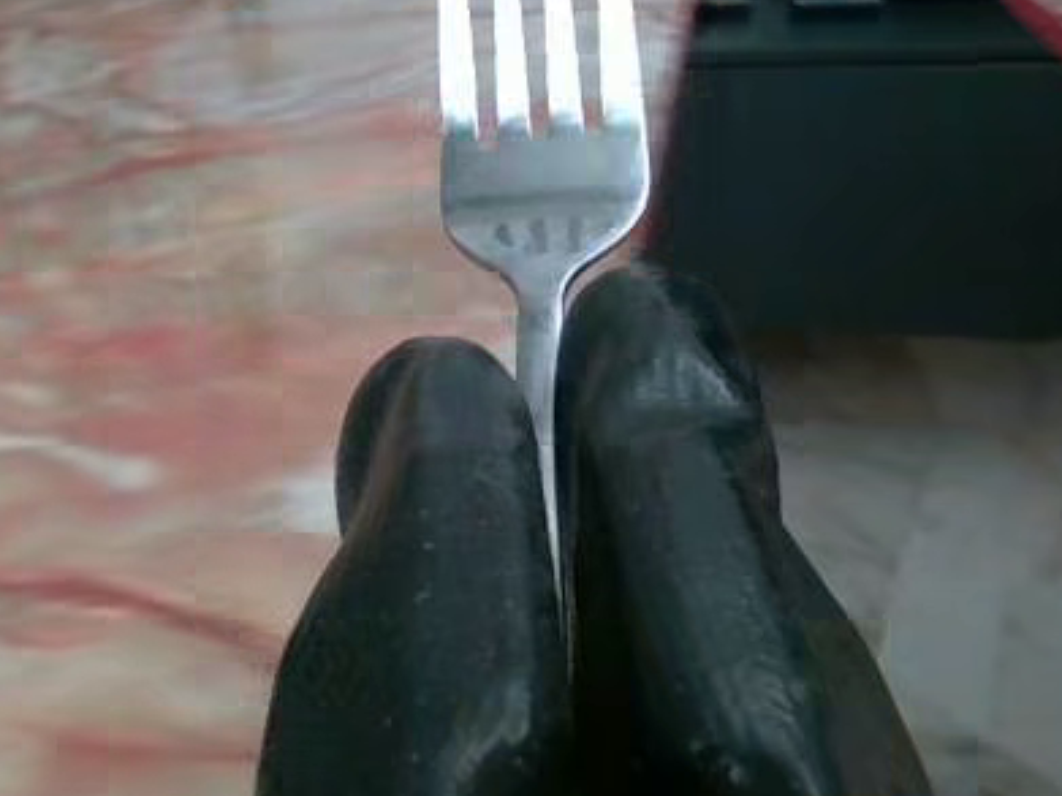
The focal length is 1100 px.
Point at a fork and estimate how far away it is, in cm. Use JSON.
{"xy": [539, 199], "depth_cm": 12.0}
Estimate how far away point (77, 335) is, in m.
0.387
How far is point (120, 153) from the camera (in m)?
0.559
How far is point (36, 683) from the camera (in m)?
0.243
